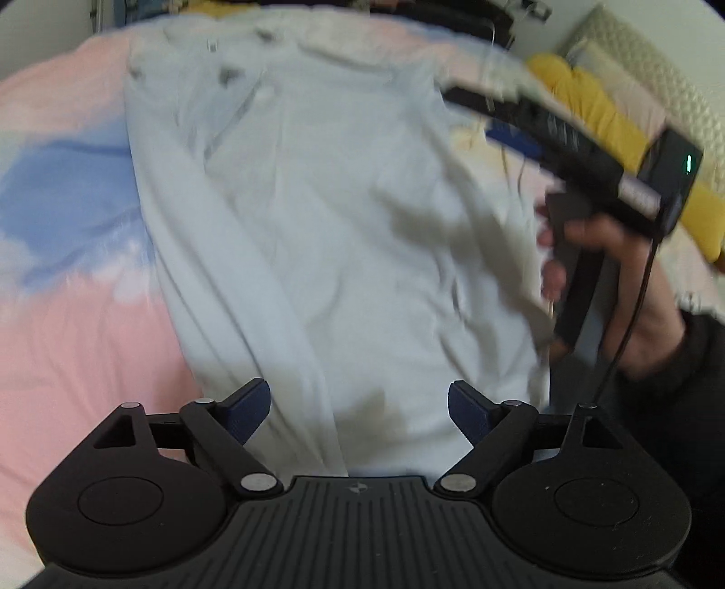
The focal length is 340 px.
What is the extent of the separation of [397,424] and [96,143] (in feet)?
1.290

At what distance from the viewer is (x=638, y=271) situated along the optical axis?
0.158 meters

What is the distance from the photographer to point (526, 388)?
0.247 meters

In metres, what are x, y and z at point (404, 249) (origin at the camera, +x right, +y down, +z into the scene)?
(0.039, -0.046, 0.287)

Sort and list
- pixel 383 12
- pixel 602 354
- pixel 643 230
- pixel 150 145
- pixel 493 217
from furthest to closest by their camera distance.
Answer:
pixel 383 12 > pixel 493 217 > pixel 150 145 > pixel 602 354 > pixel 643 230

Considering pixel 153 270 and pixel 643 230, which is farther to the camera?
pixel 153 270

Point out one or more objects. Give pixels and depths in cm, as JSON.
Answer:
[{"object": "pastel bedspread", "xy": [68, 326], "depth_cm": 17.2}, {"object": "yellow pillow", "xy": [603, 132], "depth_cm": 75.6}, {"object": "pale white shirt", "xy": [345, 236], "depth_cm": 27.5}]

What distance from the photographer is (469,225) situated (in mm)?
322

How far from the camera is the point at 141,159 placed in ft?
0.809

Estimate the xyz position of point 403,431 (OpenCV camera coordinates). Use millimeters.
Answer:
(30, 86, 217)

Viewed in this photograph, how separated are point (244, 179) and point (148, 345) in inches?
6.20

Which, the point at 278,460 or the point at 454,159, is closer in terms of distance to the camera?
the point at 278,460

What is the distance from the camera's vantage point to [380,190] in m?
0.330

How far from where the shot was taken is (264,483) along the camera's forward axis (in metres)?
0.061

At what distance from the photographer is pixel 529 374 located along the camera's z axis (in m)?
0.249

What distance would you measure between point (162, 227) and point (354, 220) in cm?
16.0

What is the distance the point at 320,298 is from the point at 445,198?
18.7 centimetres

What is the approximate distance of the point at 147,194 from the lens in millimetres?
234
